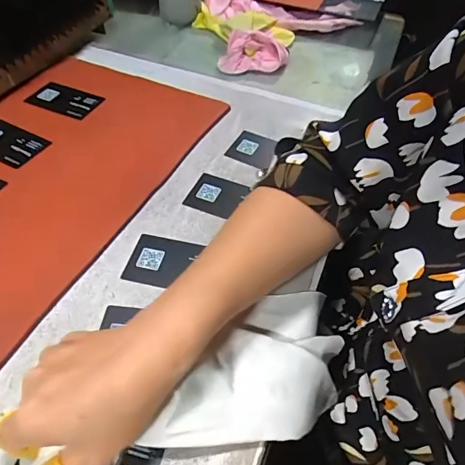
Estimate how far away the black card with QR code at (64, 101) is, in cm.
50.0
